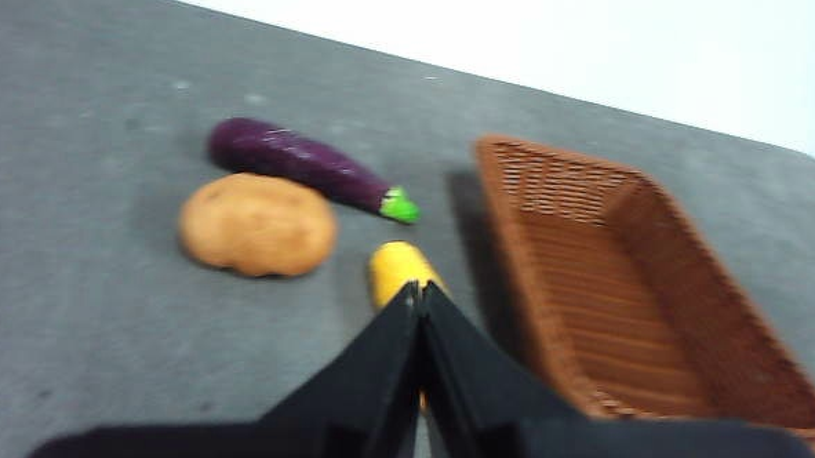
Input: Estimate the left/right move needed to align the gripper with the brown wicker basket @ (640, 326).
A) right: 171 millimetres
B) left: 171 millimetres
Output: A)
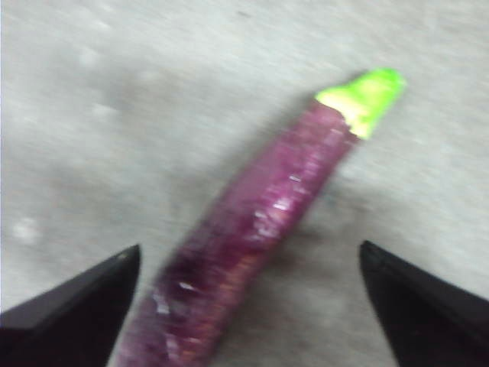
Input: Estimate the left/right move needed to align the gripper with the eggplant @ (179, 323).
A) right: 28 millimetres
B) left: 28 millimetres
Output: B)
